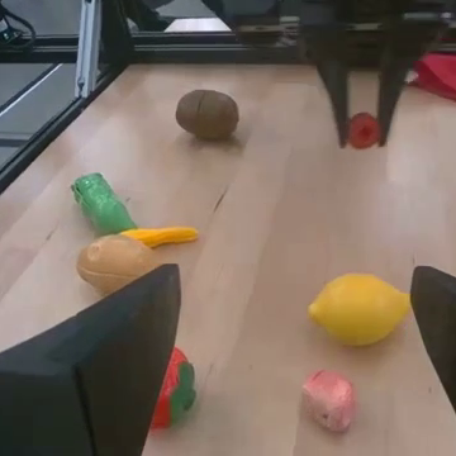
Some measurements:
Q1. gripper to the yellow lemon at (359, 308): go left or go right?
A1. Right for the yellow lemon at (359, 308).

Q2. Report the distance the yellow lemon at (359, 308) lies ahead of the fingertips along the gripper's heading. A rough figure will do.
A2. Around 11 centimetres to go.

